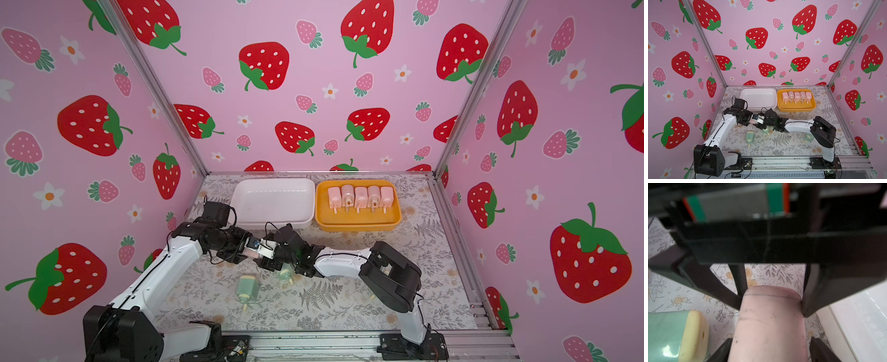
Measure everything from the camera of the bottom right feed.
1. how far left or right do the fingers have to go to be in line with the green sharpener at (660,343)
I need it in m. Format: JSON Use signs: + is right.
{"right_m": -0.112}
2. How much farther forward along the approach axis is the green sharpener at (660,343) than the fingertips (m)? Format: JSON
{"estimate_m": 0.011}
